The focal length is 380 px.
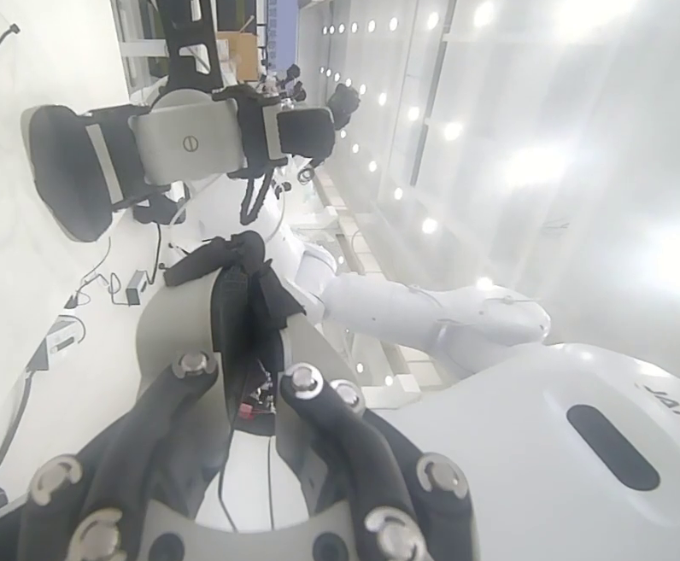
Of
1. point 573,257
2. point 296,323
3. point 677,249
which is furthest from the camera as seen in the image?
point 573,257

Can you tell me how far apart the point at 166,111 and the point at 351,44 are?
7406mm

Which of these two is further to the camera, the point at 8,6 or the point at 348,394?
the point at 8,6

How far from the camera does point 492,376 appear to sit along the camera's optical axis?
16.82 inches

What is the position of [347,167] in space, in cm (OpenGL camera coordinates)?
(1.0, 199.3, -691.0)

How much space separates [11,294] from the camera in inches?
10.74

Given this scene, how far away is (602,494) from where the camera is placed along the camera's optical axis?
0.314 m

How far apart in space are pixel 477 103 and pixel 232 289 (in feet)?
19.361

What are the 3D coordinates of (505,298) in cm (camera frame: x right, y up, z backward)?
(20.7, -2.4, -57.1)

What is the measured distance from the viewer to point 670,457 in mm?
321

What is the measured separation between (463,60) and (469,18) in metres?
0.485

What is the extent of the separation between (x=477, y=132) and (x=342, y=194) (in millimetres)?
2301

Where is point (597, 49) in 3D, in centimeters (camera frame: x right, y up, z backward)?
(235.3, 222.9, -432.4)

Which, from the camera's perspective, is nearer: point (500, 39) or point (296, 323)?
point (296, 323)

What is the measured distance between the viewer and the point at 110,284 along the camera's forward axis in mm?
1893

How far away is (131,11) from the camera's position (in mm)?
2282

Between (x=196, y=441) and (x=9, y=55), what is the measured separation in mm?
398

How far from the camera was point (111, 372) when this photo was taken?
6.043ft

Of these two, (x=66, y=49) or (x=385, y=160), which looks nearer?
(x=66, y=49)

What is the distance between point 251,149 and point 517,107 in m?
5.481

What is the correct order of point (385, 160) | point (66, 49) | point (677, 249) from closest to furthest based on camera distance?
point (66, 49), point (677, 249), point (385, 160)

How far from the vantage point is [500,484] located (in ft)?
1.104

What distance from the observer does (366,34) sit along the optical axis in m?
6.473
